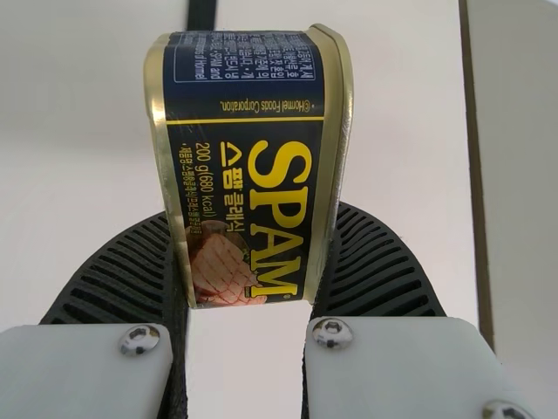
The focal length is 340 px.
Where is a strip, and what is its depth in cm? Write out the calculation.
Pixel: (202, 15)
Endpoints: (187, 15), (215, 15)
Apparent span = 215 − 187 = 28 px
Actual span ≈ 2.4 cm
Depth = focal length × actual span ÷ apparent span = 340 × 2.4 ÷ 28 = 29.1 cm
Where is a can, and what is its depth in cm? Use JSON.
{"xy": [248, 166], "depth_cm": 8.3}
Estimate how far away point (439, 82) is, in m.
0.382
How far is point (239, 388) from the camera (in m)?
0.258
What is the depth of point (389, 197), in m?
0.333
